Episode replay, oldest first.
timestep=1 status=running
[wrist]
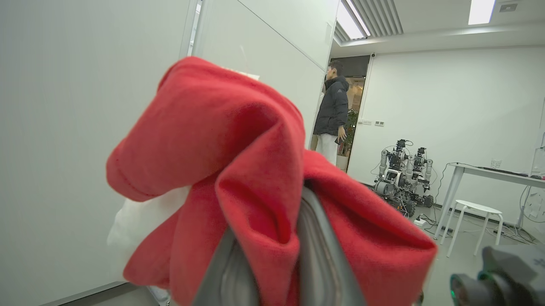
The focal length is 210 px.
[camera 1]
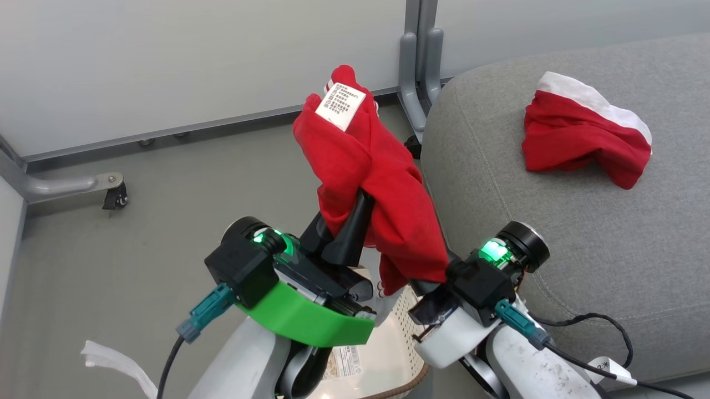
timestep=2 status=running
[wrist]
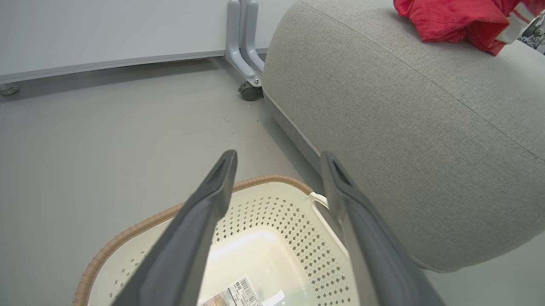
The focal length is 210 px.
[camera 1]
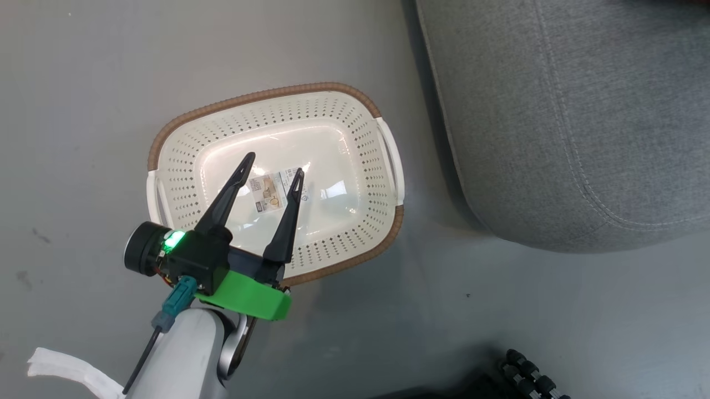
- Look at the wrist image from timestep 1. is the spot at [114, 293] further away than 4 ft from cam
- No.
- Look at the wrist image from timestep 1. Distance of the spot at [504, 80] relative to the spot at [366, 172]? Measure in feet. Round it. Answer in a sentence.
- The distance is about 8 ft.
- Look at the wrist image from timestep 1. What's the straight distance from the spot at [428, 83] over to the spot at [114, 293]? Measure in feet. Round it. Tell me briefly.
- Roughly 15 ft.
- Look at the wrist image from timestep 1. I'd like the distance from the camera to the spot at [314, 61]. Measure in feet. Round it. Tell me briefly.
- Estimated at 5 ft.
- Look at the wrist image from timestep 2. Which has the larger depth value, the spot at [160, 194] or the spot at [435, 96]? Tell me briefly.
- Farther: the spot at [160, 194]
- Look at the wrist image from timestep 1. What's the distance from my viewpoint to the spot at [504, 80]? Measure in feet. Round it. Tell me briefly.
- 9 ft.
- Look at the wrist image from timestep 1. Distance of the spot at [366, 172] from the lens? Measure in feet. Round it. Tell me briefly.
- Approximately 12 ft.
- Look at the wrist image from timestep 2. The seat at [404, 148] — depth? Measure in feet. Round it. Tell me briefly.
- Estimated at 1 ft.
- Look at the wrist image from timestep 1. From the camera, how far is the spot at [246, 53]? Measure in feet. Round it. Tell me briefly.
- 3 ft or so.
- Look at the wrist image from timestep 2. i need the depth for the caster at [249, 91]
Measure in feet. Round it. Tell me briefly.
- 2 ft, roughly.
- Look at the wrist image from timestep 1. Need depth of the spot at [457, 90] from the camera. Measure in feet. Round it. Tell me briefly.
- 10 ft or so.
